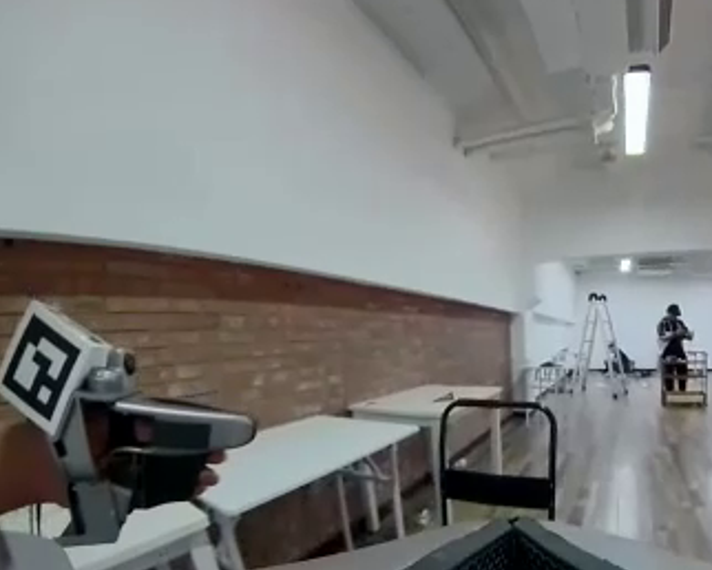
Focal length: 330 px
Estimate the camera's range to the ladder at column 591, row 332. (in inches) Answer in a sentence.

The camera sees the ladder at column 591, row 332 at a depth of 186.8 inches.

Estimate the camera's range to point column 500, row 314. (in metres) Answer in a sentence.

The camera is separated from point column 500, row 314 by 3.679 metres.

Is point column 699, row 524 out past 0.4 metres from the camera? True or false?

true

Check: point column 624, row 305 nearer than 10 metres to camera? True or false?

true

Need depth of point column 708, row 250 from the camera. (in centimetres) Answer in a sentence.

From where the picture was taken, point column 708, row 250 is about 237.1 centimetres away.

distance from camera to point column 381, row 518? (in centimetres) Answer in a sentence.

Point column 381, row 518 appears at a camera distance of 176.3 centimetres.

